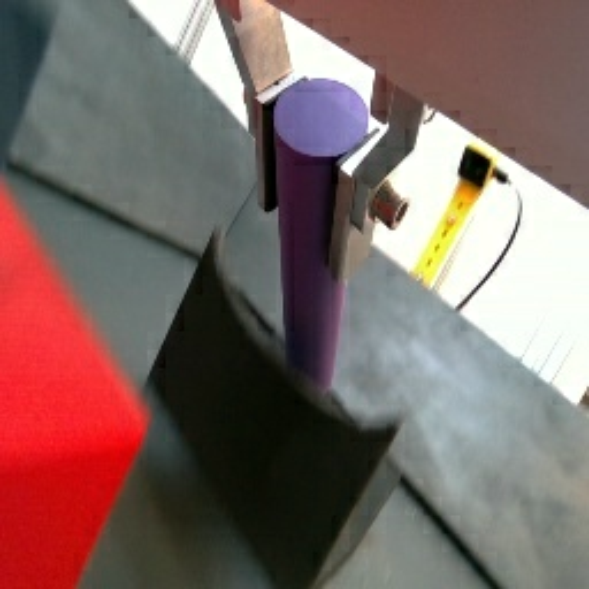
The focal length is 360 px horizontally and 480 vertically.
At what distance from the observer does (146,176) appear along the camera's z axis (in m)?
0.41

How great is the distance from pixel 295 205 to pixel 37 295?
8.1 cm

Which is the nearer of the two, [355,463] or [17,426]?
[17,426]

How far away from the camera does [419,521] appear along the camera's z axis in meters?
0.31

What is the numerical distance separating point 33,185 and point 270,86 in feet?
0.92

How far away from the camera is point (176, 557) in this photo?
13.0cm

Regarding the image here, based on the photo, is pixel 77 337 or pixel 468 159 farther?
pixel 468 159

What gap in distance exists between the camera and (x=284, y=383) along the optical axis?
0.526ft

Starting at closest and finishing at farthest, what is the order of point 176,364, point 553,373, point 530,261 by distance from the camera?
point 176,364 → point 553,373 → point 530,261

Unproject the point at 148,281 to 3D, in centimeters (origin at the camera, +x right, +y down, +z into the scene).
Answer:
(-12.2, -1.0, 31.5)

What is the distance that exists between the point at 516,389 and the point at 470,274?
198 millimetres

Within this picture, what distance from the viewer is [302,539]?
14.7cm

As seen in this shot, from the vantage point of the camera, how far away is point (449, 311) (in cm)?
46.0

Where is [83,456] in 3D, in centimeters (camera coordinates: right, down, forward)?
(-4.2, 2.5, 7.3)

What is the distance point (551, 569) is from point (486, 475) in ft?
0.22

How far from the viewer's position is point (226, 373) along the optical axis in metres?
0.18

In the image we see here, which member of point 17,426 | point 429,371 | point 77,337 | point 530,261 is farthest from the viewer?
point 530,261

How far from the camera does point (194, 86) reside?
49.7 cm

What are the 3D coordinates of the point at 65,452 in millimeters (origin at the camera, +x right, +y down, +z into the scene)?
(-43, 23, 69)

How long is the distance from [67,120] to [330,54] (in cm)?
54.4

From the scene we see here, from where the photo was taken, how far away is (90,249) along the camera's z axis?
0.29 m

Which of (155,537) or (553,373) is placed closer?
(155,537)

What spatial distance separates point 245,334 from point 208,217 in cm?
34.6
